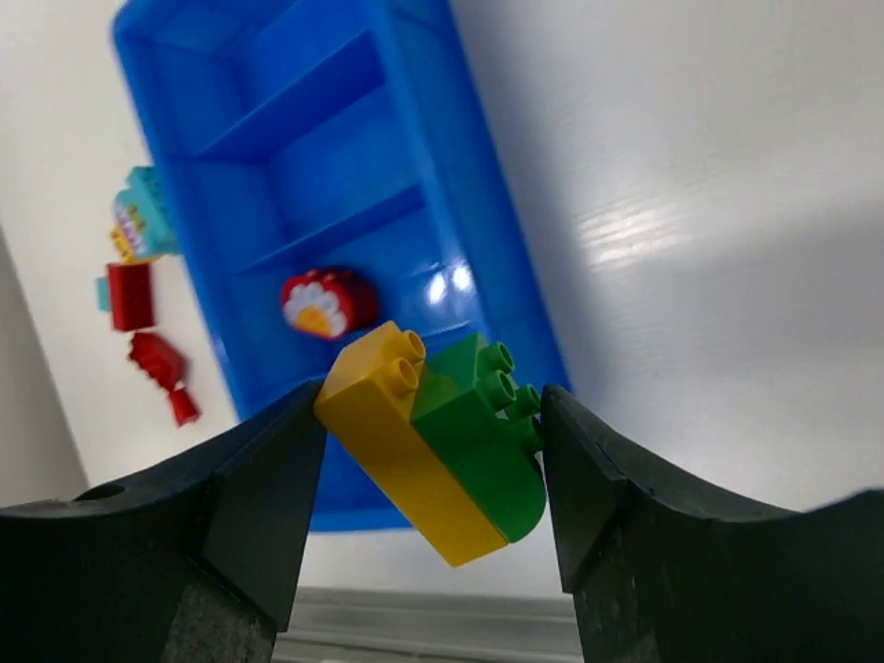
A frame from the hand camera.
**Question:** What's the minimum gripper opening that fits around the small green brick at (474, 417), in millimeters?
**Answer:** 28 mm

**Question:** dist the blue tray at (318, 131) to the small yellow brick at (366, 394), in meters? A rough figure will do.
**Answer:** 0.30 m

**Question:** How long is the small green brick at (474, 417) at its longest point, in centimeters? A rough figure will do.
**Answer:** 5 cm

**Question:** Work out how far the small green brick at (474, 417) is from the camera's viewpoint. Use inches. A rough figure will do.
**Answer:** 5 in

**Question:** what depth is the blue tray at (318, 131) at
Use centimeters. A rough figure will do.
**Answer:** 37 cm

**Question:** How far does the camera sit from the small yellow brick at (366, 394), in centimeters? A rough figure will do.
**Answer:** 13 cm

